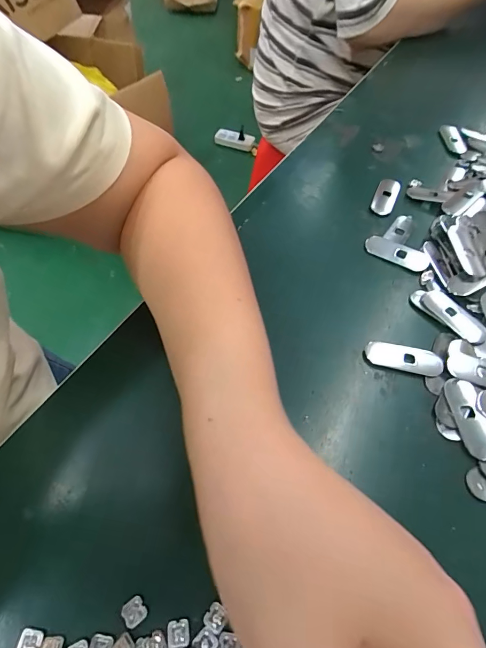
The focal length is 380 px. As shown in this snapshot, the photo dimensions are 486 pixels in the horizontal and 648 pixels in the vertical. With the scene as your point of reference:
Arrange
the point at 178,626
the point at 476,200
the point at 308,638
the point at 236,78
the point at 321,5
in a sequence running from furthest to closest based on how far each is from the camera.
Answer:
the point at 236,78, the point at 321,5, the point at 476,200, the point at 178,626, the point at 308,638

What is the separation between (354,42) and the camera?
21.71 inches

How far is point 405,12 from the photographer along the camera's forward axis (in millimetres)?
496

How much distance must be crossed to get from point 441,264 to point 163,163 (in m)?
0.23

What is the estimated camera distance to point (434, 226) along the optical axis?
12.56 inches

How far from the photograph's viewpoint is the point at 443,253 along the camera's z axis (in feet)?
1.01

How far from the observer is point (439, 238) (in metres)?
0.31

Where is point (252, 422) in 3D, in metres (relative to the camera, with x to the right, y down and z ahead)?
(0.003, 0.033, 0.126)

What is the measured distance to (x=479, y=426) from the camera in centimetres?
23.0

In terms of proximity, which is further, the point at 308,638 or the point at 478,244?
the point at 478,244

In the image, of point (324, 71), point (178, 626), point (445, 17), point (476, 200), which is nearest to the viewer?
point (178, 626)

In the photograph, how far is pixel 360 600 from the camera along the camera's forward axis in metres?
0.10

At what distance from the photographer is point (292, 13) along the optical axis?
0.64m

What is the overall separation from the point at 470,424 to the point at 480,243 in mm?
156

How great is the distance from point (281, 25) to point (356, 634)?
2.774 ft

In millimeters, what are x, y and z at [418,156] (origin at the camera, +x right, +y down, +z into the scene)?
(181, -173, 390)

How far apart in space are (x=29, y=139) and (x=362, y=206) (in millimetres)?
268

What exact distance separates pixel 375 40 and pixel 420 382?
1.738 ft

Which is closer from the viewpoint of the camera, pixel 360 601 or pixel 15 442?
pixel 360 601

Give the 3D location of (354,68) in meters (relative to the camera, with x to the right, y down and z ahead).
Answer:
(0.194, -0.444, 0.656)

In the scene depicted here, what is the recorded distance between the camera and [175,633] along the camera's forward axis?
0.18 metres

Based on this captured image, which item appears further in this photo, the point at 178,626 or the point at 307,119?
the point at 307,119

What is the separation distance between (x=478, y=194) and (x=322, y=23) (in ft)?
1.60
